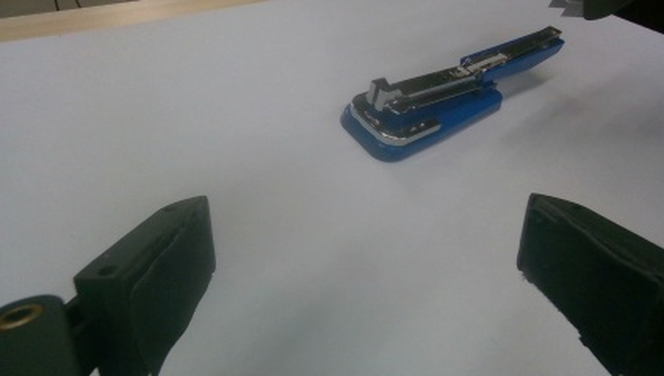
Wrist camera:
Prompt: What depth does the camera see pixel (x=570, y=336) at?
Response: Roughly 16.1 cm

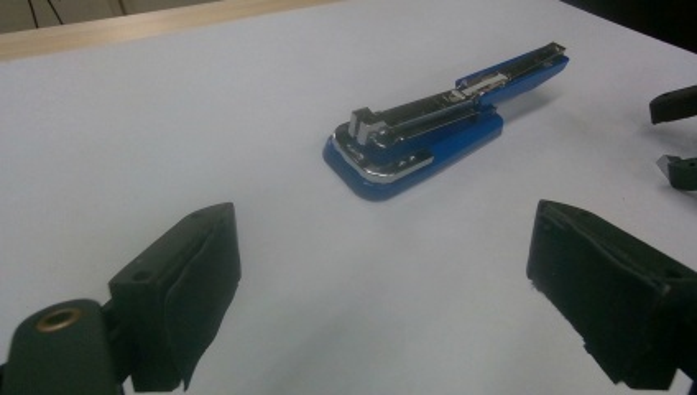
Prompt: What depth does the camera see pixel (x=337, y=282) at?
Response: Roughly 17.3 cm

